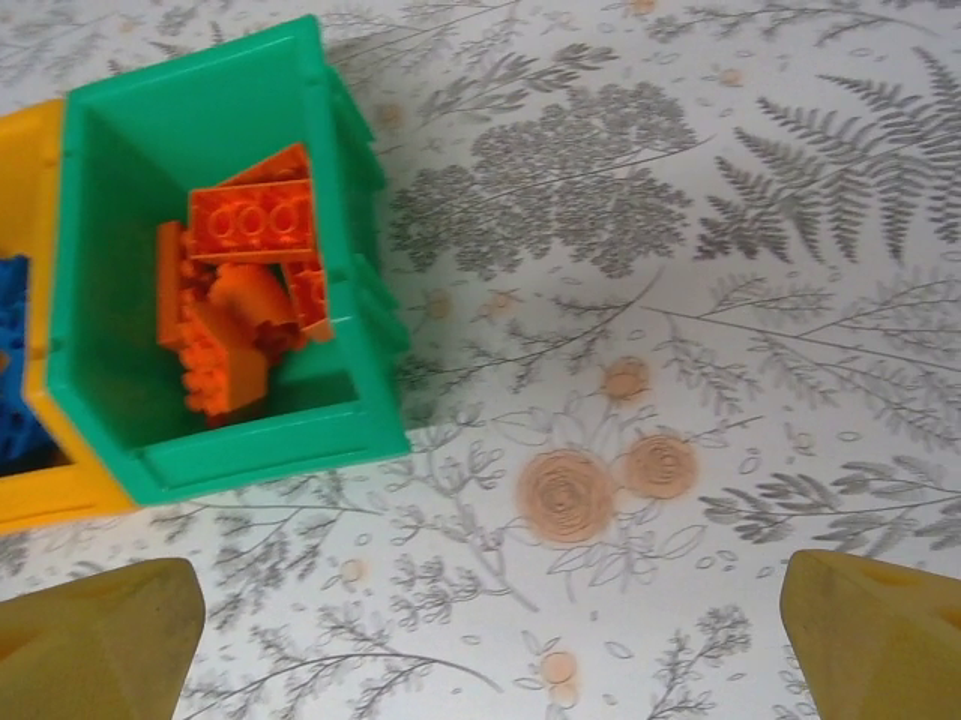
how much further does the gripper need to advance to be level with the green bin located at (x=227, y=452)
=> 5 in
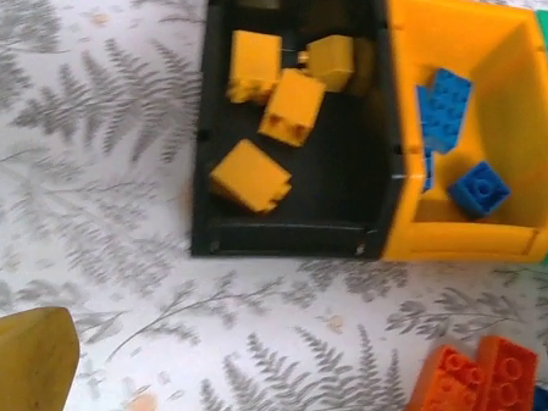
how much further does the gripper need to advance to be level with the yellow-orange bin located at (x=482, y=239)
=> 7 in
